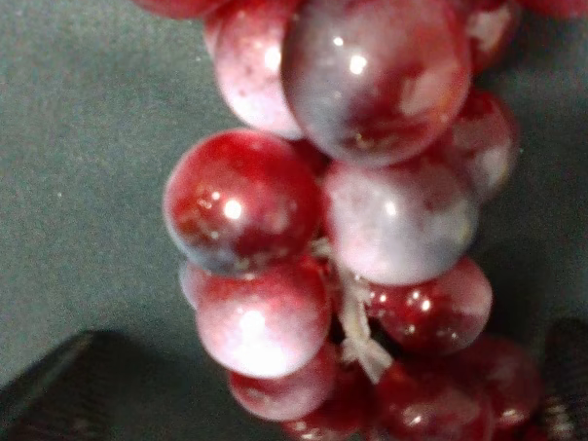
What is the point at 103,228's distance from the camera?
0.121 metres

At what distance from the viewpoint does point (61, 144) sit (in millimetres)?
114

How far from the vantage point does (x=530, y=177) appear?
4.83 inches

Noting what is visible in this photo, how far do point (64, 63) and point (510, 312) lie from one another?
10.5cm

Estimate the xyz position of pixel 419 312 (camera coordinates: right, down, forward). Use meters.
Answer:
(0.020, 0.015, 0.096)

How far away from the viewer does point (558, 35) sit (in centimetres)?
11.3

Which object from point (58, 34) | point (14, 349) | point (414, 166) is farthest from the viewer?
point (14, 349)

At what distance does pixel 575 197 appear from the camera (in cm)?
12.5

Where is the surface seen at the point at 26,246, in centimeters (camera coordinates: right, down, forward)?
(-5.4, 0.5, 12.1)

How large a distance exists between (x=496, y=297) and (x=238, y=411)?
0.064 m

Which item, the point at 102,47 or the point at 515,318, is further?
the point at 515,318

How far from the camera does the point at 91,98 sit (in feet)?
0.364

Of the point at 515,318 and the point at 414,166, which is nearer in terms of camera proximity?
the point at 414,166

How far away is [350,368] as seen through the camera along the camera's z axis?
107 mm

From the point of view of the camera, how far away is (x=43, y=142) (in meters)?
0.113

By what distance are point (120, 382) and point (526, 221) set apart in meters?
0.095

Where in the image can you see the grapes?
(373,78)
